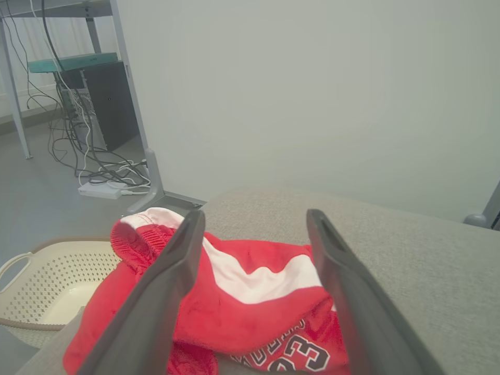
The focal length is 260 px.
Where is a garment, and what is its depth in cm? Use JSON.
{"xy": [249, 301], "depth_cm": 20.3}
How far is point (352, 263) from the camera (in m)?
0.076
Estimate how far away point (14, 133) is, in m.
1.912
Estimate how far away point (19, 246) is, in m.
0.849
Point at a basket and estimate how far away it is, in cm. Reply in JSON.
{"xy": [36, 282], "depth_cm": 59.9}
